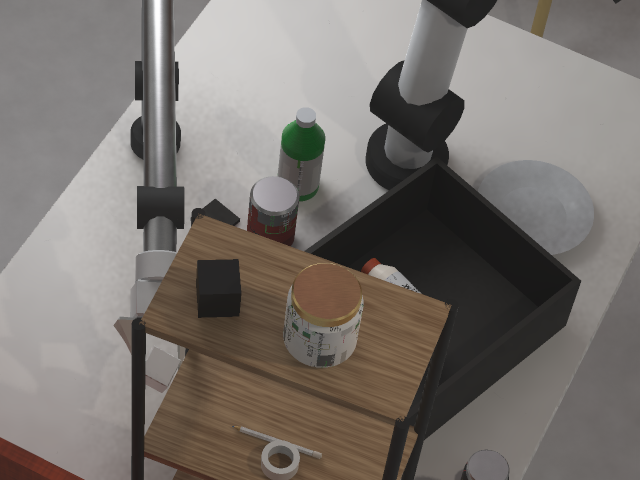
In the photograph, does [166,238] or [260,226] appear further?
[260,226]

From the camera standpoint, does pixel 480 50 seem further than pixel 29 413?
Yes

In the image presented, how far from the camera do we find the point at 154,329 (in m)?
2.06

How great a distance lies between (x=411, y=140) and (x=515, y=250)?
233mm

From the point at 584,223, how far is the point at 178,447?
894mm

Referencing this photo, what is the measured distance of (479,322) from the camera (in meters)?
2.79

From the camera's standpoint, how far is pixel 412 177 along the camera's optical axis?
279.5 cm

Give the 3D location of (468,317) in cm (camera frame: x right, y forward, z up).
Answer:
(22.4, 279.5, -11.7)

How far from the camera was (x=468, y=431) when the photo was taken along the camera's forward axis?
2682mm

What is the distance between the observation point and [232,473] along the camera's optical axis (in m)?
2.28

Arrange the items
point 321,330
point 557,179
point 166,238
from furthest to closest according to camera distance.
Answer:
point 557,179, point 166,238, point 321,330

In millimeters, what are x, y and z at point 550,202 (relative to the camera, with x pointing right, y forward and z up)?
(366, 2937, 60)

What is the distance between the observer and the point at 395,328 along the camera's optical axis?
6.833ft

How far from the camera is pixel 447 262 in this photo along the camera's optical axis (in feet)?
9.36

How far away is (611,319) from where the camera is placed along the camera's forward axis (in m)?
3.71

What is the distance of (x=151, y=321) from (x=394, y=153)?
91.8 centimetres

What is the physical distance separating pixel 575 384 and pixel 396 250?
891 millimetres
